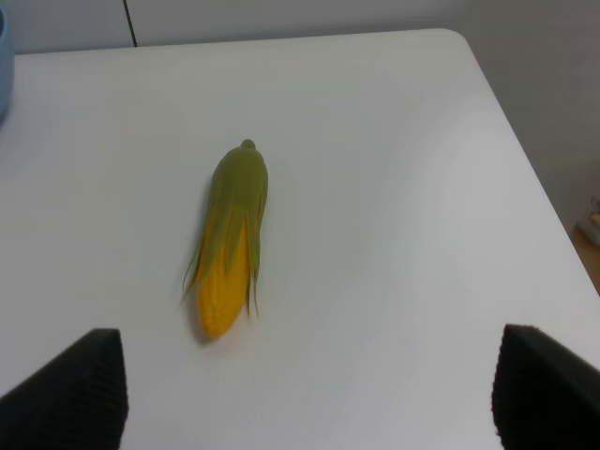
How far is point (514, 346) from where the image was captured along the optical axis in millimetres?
112

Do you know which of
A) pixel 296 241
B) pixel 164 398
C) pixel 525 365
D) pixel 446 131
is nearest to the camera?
pixel 525 365

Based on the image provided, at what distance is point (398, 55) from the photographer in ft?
2.14

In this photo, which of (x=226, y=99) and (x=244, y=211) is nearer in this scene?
(x=244, y=211)

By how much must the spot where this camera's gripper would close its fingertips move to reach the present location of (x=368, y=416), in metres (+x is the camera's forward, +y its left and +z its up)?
(0.264, -0.043, -0.096)

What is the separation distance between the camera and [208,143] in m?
0.56

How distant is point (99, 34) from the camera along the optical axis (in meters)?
0.64

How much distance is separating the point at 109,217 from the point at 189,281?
103mm

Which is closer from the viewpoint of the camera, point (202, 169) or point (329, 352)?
point (329, 352)

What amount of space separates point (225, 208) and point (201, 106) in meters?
0.19

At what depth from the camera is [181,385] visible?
401 mm

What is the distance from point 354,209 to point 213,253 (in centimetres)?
14.4

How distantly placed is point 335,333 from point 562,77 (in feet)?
1.89

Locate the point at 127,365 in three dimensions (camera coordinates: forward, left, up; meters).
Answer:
(0.411, 0.123, -0.099)

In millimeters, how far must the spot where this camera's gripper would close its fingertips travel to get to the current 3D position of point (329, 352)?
302

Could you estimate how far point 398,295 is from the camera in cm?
44.5

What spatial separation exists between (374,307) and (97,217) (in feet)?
0.83

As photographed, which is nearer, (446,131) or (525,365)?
(525,365)

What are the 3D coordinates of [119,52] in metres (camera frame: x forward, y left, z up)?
(0.657, 0.206, 0.204)

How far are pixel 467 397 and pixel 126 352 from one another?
0.24m

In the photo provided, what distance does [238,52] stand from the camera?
0.66m

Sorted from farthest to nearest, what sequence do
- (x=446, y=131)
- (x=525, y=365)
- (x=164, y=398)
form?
(x=446, y=131), (x=164, y=398), (x=525, y=365)

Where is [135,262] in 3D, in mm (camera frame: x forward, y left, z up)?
(467, 134, -27)

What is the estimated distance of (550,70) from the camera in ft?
2.56

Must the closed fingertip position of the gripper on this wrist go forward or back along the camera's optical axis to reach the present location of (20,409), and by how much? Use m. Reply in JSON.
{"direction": "back", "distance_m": 0.035}

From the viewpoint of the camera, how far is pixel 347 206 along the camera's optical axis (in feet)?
1.66

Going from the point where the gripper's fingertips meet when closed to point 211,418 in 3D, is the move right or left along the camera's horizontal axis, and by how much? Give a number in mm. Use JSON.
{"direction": "left", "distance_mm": 63}
